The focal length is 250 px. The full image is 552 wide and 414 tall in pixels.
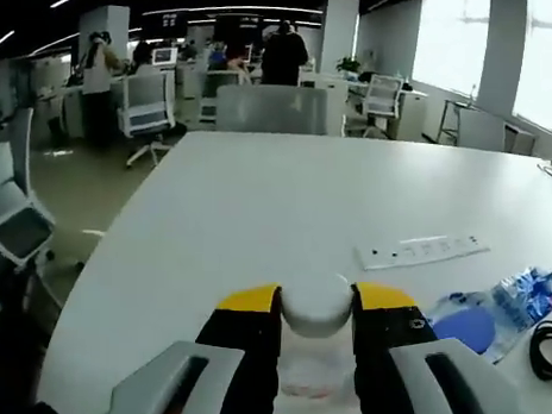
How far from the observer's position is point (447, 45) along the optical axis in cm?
242.9

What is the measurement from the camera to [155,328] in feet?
0.853

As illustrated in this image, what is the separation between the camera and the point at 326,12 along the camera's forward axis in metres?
4.112

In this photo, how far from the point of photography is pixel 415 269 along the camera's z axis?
343 millimetres

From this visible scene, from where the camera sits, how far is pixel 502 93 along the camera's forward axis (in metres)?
1.664

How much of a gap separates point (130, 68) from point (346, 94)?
2.527m

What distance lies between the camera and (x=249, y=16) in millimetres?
2437

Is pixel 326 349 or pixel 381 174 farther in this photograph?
pixel 381 174

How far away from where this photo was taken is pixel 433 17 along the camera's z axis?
8.386 ft

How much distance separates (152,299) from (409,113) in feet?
11.158

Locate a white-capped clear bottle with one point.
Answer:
[318, 312]

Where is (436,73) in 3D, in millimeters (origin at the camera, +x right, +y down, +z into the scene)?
(2385, -1999, 2838)

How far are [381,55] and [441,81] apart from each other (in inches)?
86.23

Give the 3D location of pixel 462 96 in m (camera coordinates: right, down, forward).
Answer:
(2.378, -1.379, 2.355)

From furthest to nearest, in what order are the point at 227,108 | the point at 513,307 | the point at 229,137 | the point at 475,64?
the point at 475,64 > the point at 227,108 > the point at 229,137 > the point at 513,307

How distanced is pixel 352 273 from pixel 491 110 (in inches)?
117.28

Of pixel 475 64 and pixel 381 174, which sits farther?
pixel 475 64

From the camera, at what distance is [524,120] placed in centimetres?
145.5
